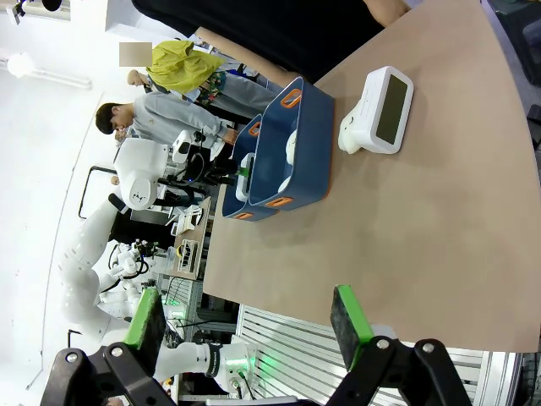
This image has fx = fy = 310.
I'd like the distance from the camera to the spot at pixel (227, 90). 236.7 cm.
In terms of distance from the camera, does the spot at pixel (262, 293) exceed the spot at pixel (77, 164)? Nope.
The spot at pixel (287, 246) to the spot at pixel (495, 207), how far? 48.1 cm.
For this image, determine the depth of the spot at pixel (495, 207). 29.4 cm.
